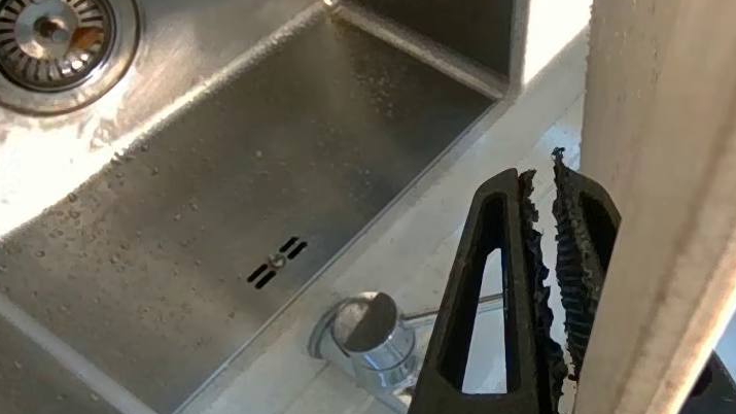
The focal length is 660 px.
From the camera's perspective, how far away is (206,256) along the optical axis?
0.517 m

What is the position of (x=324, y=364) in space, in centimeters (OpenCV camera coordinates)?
(-3.3, 12.5, 54.1)

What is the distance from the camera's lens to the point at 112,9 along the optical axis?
0.514 metres

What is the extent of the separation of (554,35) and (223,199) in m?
0.318

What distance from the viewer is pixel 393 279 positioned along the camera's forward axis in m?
0.568

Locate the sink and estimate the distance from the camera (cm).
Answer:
(162, 183), 55.4 cm

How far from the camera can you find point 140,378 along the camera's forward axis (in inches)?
18.40

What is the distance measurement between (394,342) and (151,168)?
25.5cm

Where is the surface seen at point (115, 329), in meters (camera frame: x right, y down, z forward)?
(-0.170, 0.084, 0.488)

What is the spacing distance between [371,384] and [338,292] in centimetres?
7.2

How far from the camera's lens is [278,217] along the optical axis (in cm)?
53.2

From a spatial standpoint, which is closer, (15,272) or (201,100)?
(15,272)

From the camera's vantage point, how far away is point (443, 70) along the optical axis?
0.611 m

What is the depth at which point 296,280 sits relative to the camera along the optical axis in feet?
1.646

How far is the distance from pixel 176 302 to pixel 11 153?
0.503 feet

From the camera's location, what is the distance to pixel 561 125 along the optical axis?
2.287 ft

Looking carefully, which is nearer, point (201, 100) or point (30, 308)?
point (30, 308)
